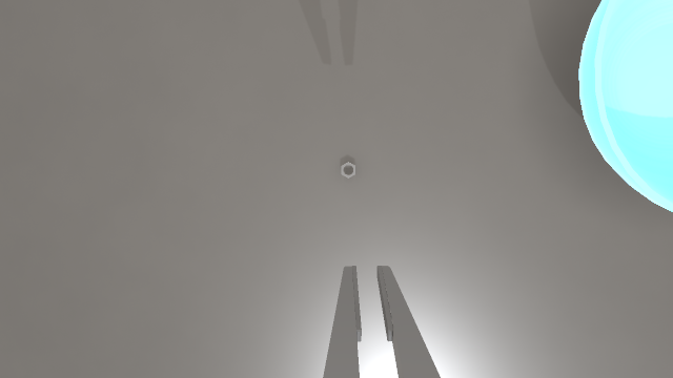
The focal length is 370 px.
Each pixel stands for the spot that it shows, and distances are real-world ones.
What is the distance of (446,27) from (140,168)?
229mm

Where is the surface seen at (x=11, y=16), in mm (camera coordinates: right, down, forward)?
(-224, -119, 254)

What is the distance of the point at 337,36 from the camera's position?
0.241 metres

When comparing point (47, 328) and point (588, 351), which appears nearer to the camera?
point (588, 351)

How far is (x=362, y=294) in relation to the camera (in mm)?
262

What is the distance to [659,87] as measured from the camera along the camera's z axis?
0.228 metres

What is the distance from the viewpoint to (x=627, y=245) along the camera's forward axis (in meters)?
0.245

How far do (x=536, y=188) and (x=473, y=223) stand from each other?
0.047 metres

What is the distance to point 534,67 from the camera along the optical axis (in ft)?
0.773

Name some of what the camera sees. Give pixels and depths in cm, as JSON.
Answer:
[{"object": "nut", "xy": [344, 173], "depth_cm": 24.7}]

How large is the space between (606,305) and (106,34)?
0.387 metres

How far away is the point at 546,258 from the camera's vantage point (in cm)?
25.0

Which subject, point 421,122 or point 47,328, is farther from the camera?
point 47,328

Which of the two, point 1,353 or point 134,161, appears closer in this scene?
point 134,161

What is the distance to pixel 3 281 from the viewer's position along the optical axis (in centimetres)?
27.9

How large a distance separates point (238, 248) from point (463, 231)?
15.8 centimetres

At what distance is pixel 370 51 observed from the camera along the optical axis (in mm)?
241

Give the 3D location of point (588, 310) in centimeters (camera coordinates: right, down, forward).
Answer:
(17.3, 8.3, 25.2)
